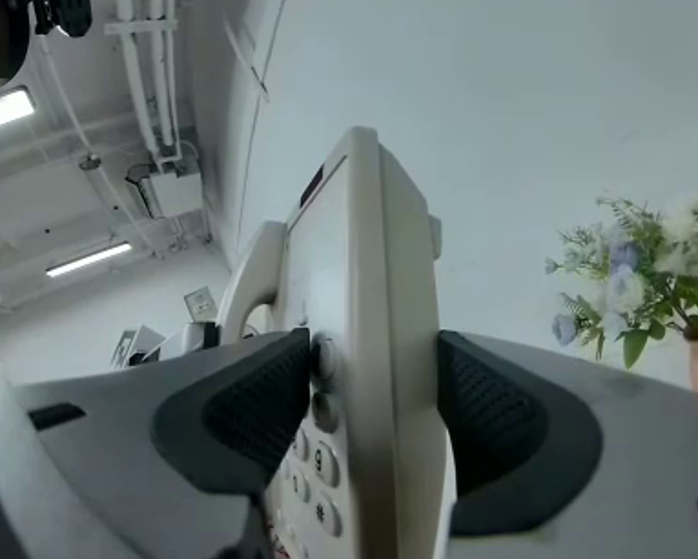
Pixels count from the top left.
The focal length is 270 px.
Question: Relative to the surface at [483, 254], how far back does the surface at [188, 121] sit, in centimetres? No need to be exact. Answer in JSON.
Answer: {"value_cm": 196}

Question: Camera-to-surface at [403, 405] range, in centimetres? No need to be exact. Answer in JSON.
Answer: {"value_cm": 9}

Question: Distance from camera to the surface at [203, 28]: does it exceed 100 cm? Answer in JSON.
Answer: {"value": true}

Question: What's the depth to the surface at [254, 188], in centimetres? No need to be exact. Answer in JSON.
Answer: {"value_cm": 180}

